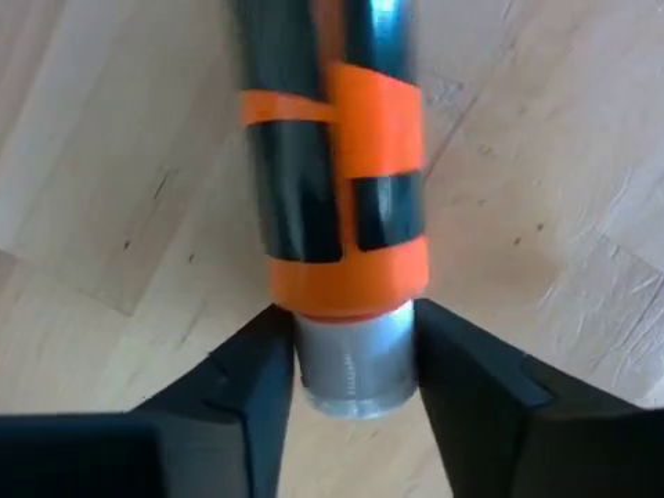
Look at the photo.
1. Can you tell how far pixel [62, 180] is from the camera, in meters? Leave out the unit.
0.103
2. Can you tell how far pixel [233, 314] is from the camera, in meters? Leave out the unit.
0.114
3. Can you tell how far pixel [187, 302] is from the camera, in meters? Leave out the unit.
0.112
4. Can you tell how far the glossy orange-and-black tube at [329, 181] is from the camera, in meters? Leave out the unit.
0.081
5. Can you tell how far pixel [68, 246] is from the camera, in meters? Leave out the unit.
0.107
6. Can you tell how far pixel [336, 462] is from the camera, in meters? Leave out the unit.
0.125
